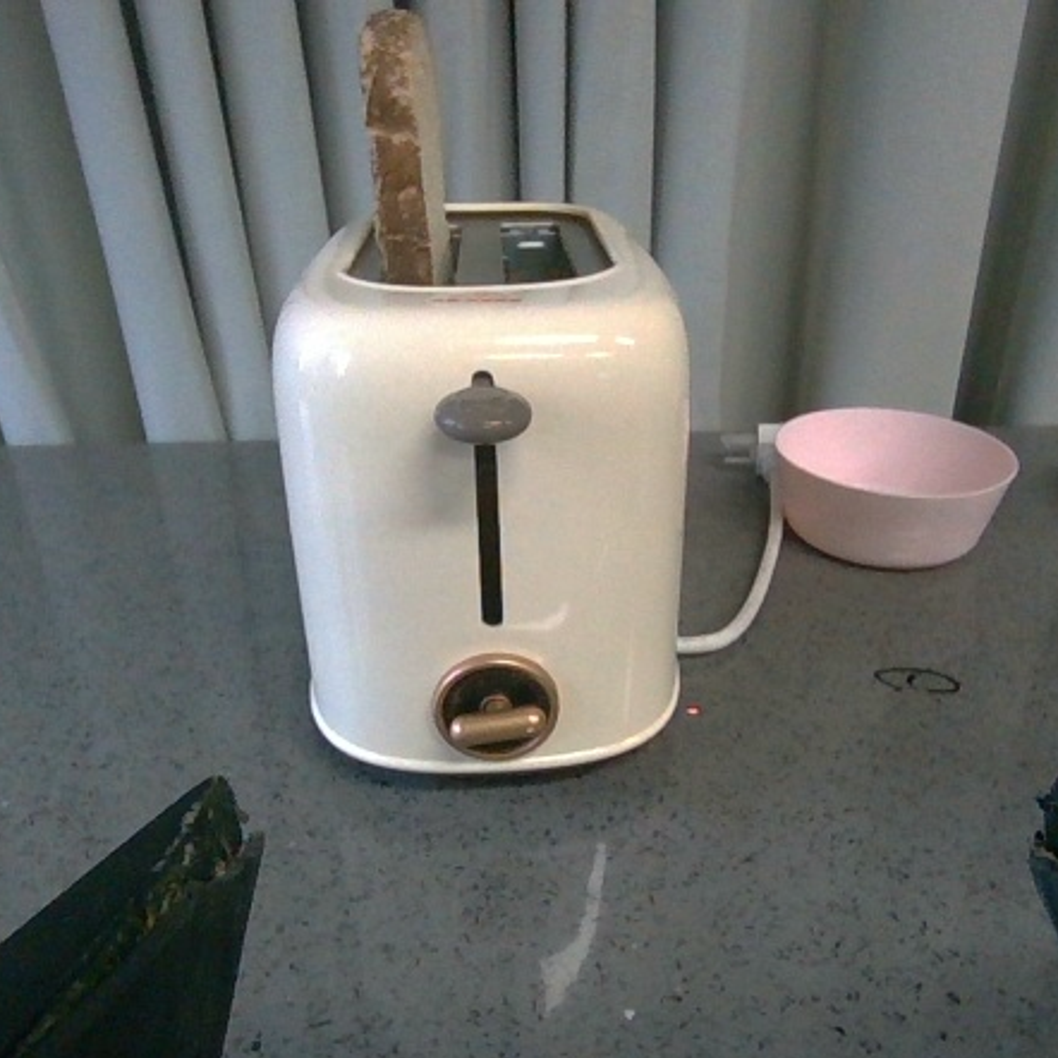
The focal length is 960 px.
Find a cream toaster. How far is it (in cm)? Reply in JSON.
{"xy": [482, 429], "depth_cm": 22.9}
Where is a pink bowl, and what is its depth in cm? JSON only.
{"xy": [939, 465], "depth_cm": 51.0}
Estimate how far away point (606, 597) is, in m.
0.285
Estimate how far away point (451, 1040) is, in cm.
24.3
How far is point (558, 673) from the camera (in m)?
0.293
